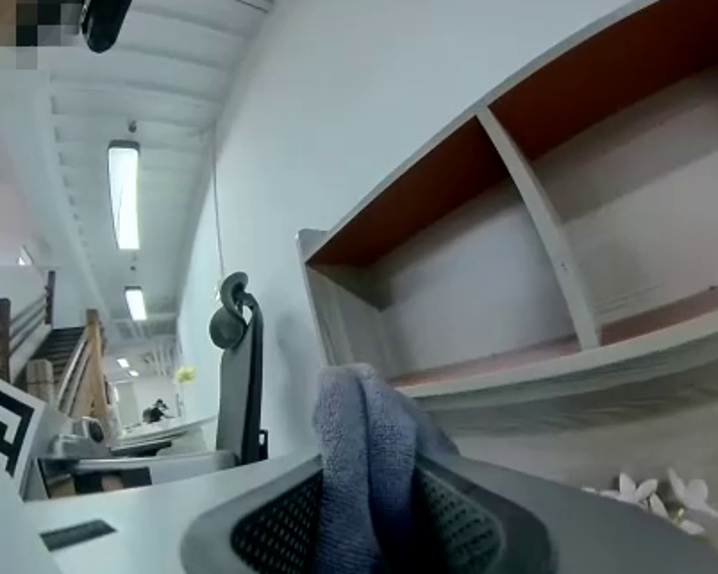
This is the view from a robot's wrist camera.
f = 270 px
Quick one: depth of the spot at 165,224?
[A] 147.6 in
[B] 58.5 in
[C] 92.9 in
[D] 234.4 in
[C] 92.9 in
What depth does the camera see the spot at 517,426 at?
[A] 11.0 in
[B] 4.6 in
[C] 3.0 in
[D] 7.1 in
[A] 11.0 in
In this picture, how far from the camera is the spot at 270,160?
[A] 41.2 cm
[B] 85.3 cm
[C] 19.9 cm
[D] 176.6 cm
[B] 85.3 cm
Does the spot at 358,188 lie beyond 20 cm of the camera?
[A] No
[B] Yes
[B] Yes
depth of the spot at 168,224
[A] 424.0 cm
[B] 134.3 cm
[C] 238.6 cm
[C] 238.6 cm
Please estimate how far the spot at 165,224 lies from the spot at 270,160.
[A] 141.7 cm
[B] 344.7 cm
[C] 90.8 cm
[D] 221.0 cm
[D] 221.0 cm
